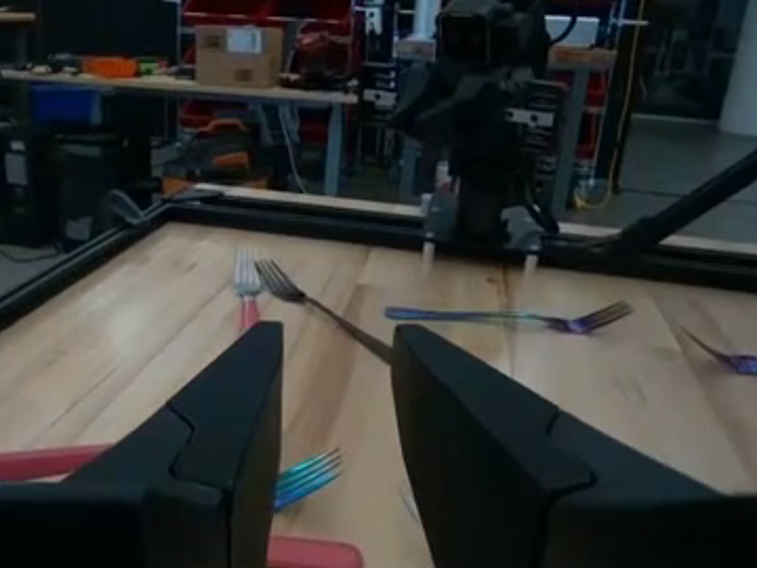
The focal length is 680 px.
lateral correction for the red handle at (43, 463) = left
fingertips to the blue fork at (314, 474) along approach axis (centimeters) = 19
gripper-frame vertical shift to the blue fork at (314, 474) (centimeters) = down by 18
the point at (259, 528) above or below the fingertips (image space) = below
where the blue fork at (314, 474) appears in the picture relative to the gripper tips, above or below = below
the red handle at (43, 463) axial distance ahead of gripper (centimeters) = 20
